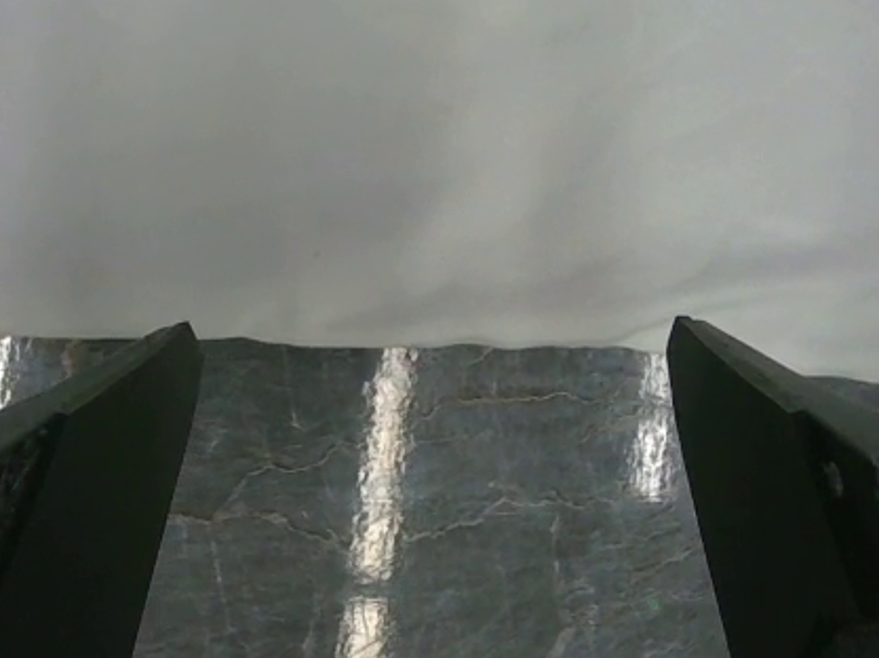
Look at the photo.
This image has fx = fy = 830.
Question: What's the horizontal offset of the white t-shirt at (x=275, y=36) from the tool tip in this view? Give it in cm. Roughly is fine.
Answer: 4 cm to the left

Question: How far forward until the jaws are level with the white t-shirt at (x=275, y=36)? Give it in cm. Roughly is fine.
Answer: approximately 9 cm

